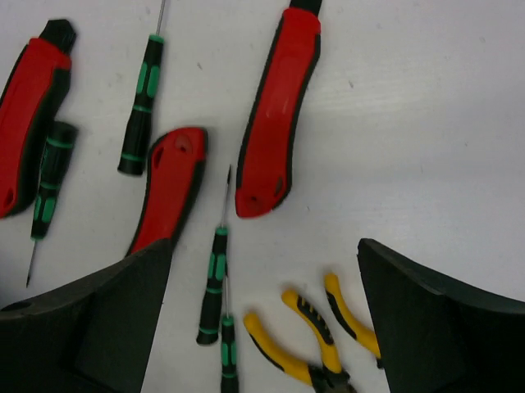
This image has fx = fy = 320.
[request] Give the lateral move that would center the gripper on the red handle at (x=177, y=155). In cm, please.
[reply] 5.9 centimetres left
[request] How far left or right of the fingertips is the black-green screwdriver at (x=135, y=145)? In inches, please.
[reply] 3.6 inches left
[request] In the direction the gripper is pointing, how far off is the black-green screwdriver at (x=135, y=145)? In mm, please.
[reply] Roughly 101 millimetres
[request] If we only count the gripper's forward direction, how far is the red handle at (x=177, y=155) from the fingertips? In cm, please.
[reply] Roughly 9.0 centimetres
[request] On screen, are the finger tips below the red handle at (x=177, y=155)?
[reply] Yes
